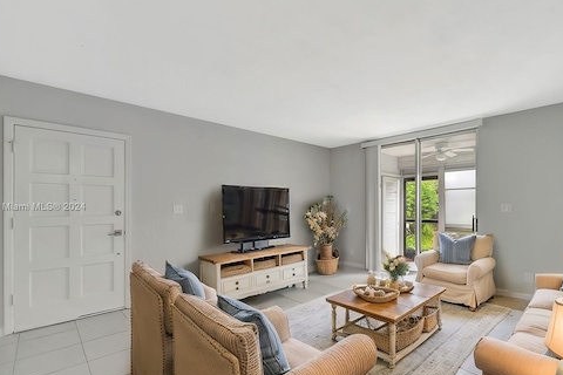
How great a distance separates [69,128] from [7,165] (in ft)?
2.06

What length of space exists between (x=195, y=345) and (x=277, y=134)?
13.4 feet

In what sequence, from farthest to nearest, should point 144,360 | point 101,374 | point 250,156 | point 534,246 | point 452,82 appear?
point 250,156 > point 534,246 > point 452,82 > point 101,374 > point 144,360

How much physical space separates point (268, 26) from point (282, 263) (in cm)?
304

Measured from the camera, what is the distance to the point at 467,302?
10.2 ft

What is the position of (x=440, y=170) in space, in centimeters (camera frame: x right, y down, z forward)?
(259, -27, 448)

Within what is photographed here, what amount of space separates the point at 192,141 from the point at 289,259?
7.04 ft

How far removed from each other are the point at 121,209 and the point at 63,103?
1.21 metres

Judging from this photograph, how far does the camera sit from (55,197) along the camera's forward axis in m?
3.25

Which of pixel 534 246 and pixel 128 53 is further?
pixel 534 246

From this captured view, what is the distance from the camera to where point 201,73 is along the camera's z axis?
112 inches

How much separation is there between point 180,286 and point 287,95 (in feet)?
7.70

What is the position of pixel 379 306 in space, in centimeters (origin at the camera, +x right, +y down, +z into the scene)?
(84, 101, 233)

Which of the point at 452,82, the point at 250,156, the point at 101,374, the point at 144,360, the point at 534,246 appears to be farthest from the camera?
the point at 250,156

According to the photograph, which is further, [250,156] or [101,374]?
[250,156]

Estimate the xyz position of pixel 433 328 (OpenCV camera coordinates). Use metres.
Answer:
(1.47, 1.37, 2.58)

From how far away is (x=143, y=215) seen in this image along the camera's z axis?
373 centimetres

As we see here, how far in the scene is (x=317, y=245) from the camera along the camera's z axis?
17.3ft

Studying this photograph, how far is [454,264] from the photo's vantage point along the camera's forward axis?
11.7 ft

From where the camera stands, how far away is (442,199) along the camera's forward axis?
445 cm

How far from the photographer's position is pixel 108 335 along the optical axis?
2869 millimetres

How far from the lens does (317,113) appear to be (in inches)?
151

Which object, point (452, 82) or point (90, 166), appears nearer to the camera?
point (452, 82)
